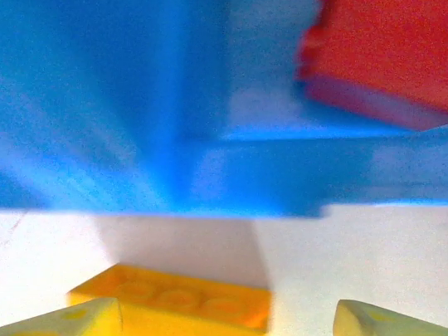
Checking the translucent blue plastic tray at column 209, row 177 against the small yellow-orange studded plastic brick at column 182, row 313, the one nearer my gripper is the small yellow-orange studded plastic brick.
